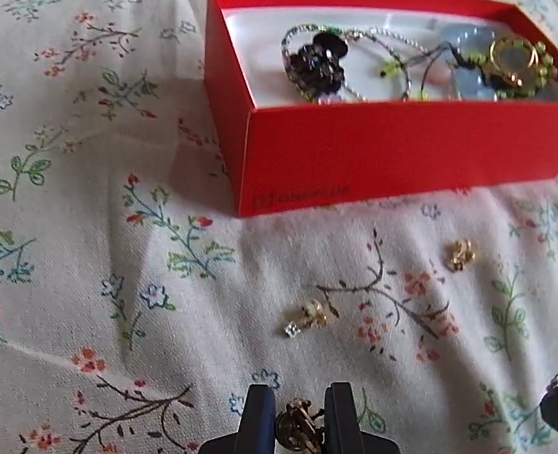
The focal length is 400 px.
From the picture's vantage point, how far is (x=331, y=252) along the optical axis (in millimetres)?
186

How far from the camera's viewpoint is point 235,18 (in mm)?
205

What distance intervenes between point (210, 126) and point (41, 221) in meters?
0.089

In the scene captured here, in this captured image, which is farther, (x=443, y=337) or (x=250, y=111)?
(x=443, y=337)

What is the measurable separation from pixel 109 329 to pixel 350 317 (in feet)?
0.285

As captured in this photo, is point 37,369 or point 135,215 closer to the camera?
point 37,369

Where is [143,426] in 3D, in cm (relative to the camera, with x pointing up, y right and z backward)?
(-6.3, -4.4, -13.9)

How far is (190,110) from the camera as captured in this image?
22.3 cm

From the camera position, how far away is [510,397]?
0.160m

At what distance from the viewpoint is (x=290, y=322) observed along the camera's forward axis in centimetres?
16.8

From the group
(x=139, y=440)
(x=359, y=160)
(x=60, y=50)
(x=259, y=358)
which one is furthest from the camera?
(x=60, y=50)

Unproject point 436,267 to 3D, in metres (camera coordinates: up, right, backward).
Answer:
(-0.016, 0.065, -0.189)

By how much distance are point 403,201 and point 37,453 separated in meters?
0.178

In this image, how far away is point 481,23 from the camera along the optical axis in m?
0.239

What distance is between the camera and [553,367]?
169 mm

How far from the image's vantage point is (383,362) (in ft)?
0.536

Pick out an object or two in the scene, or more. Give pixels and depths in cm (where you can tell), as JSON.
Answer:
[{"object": "dark flower clip", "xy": [318, 58], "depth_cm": 18.0}, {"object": "small gold earring", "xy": [301, 428]}, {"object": "red box", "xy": [408, 155], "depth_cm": 18.7}]

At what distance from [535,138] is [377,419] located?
0.147 m
